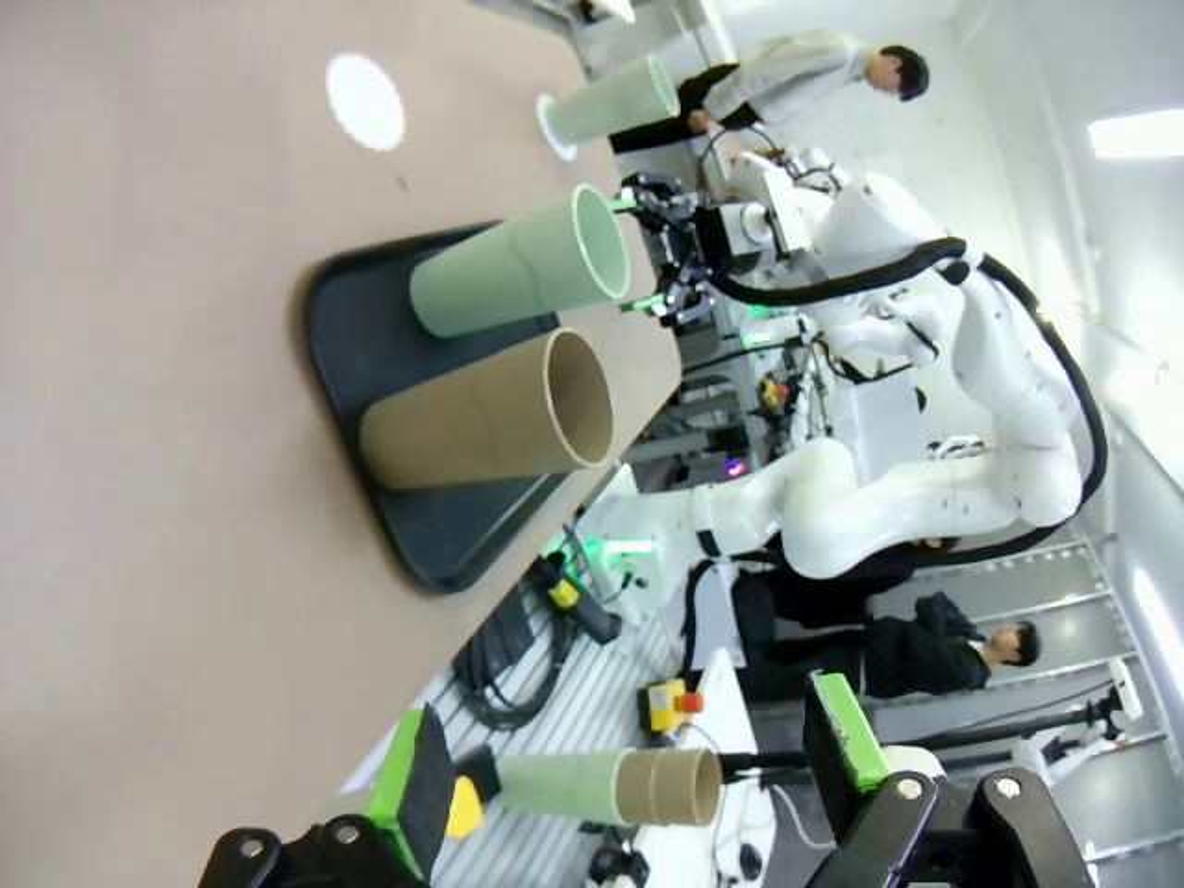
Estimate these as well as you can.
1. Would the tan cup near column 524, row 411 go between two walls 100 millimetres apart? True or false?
true
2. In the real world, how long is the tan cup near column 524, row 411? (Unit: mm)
approximately 165 millimetres
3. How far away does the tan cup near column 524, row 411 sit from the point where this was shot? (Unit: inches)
approximately 14.1 inches
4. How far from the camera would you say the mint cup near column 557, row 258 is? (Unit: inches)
approximately 16.7 inches
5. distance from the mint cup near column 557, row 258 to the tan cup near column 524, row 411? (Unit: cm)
approximately 12.9 centimetres
